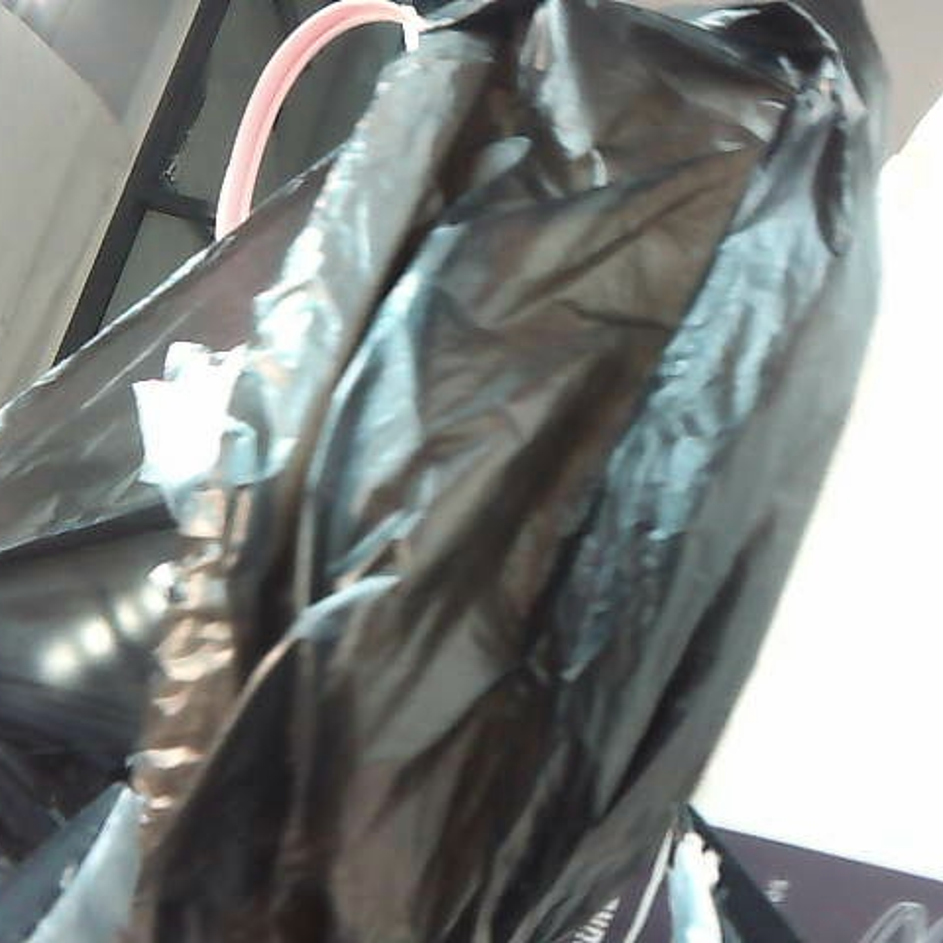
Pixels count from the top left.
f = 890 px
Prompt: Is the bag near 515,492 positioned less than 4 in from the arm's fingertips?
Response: Yes.

